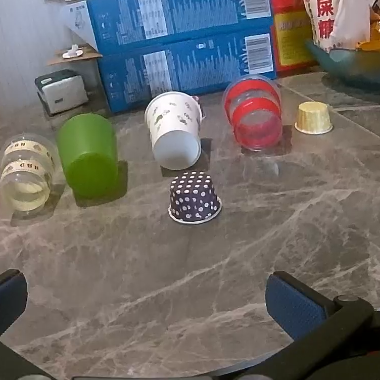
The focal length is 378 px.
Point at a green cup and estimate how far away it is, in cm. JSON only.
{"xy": [88, 154], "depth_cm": 37.0}
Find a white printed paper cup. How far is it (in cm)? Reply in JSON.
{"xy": [175, 130], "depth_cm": 38.0}
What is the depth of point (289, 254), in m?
0.262
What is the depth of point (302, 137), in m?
0.414
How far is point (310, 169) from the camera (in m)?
0.351
